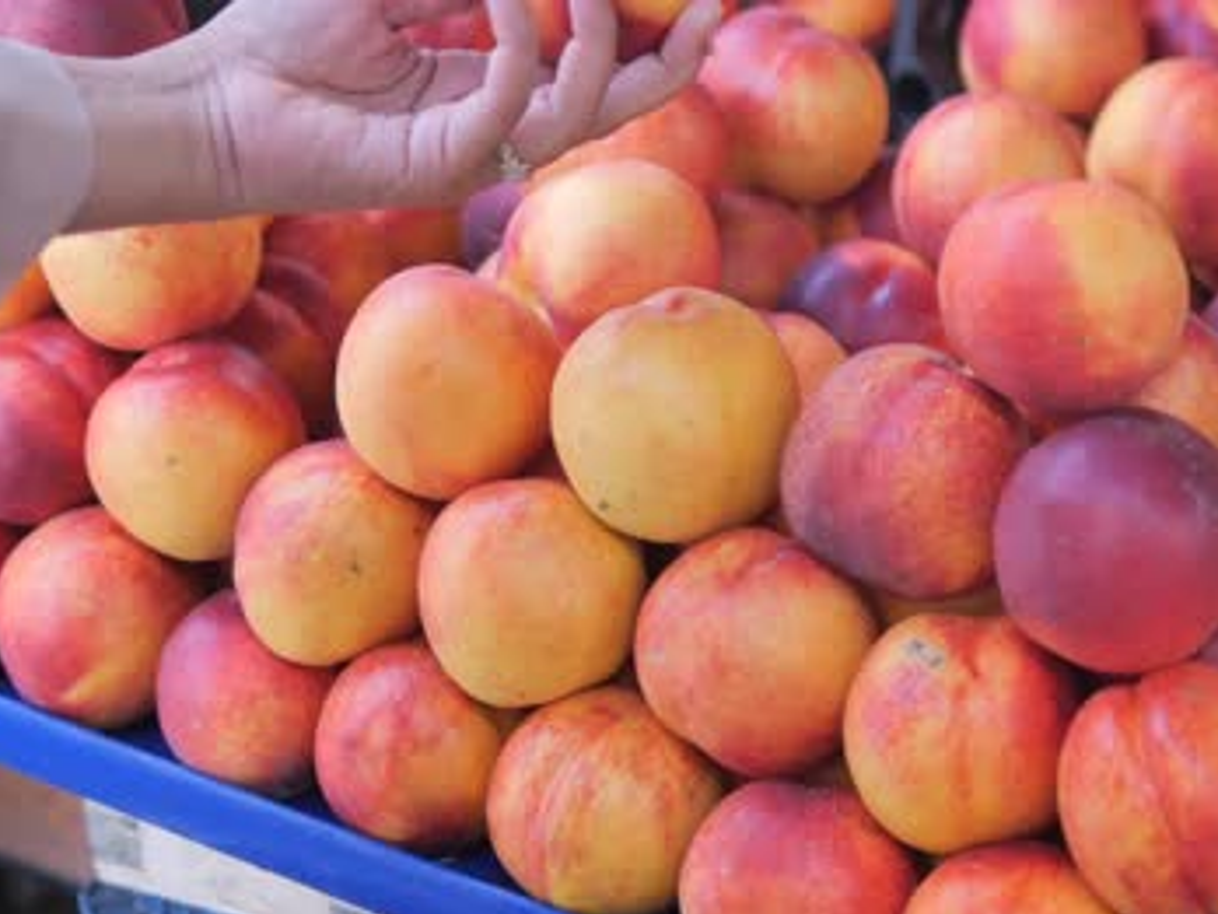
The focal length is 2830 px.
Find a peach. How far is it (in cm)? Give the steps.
Position in the image: (1114, 548)
Edges: (1069, 660), (1177, 421)
Size in pixels = sqrt((1177 - 1069)^2 + (660 - 421)^2) = 262 px
True size: about 6.8 cm
Depth = focal length * true size / size in pixels = 2830 * 6.8 / 262 = 73.5 cm
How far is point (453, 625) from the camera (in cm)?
81.5
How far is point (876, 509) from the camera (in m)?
0.767
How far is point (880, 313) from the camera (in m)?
0.935
